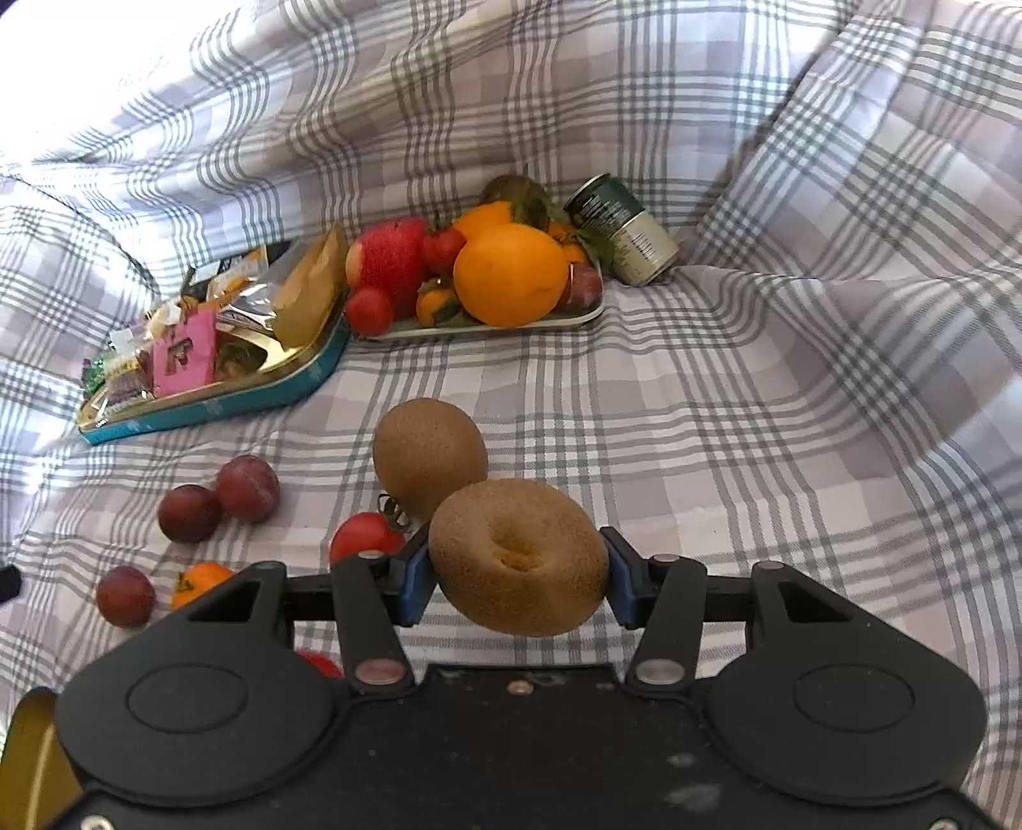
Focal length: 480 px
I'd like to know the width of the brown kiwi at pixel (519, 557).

Roughly 4.2 centimetres.

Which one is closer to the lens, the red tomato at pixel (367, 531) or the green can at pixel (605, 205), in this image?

The red tomato.

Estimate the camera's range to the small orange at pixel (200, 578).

Roughly 18.0 centimetres.

